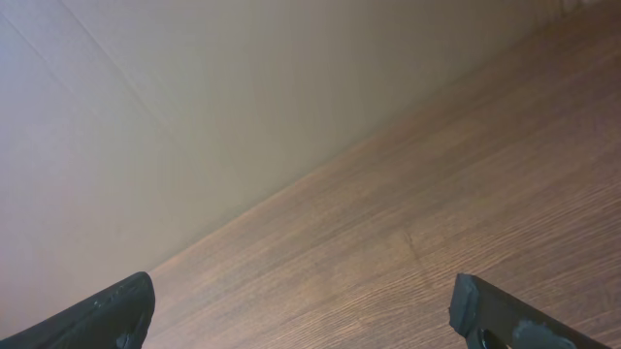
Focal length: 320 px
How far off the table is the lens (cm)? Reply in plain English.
It's 24.6 centimetres up.
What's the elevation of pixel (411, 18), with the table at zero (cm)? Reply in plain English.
It's 14.4 centimetres up.
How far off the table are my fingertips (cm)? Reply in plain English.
The tips are 18.4 centimetres up.
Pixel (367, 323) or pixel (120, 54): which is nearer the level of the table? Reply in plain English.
Pixel (367, 323) is lower.
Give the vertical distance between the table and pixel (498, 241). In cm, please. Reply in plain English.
Its height is 0.0 centimetres.
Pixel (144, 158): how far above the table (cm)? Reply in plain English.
It's 20.4 centimetres up.
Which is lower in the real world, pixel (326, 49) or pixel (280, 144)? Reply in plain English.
Pixel (280, 144) is lower.
